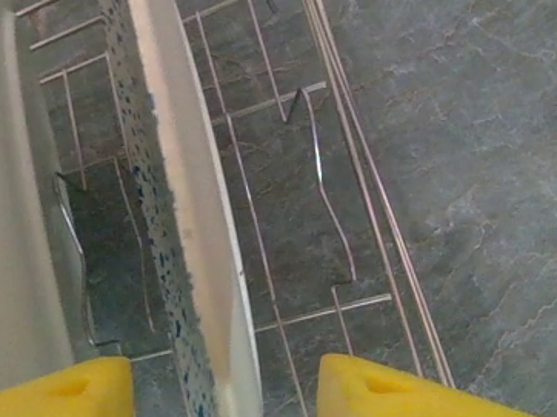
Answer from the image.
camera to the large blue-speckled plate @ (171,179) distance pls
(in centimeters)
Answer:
8.5 centimetres
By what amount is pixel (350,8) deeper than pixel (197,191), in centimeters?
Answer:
23.8 centimetres
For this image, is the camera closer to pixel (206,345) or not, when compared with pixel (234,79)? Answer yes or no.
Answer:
Yes
